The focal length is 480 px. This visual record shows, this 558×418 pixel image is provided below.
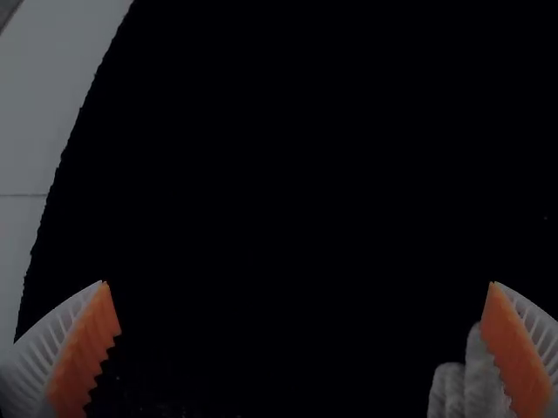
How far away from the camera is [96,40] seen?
386 mm

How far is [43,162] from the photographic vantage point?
1.069 feet

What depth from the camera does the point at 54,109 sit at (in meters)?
0.350

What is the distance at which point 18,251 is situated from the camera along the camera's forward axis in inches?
11.52

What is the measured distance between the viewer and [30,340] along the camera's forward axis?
0.091 meters

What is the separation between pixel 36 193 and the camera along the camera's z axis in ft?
1.028

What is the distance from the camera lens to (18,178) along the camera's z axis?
1.058 ft

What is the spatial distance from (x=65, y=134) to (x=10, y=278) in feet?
0.408

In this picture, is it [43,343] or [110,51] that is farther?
[110,51]

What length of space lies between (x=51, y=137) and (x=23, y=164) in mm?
34

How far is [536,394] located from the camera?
0.087 metres

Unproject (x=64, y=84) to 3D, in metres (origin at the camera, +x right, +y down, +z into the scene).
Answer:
(-0.215, -0.120, 0.364)

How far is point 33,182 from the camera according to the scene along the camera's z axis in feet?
1.044

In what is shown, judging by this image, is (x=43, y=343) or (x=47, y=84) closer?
(x=43, y=343)

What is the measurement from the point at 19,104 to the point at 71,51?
73mm

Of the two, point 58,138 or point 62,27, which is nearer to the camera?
point 58,138

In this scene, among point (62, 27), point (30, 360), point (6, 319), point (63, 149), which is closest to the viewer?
point (30, 360)

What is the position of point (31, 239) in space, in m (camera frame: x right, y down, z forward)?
(-0.198, 0.016, 0.296)

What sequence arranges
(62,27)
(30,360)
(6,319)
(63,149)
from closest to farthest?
(30,360) → (6,319) → (63,149) → (62,27)

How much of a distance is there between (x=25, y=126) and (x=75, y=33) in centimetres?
11.8

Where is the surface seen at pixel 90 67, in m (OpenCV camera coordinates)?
(-0.190, -0.134, 0.368)

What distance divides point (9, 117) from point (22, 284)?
0.582 feet

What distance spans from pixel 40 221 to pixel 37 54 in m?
0.223
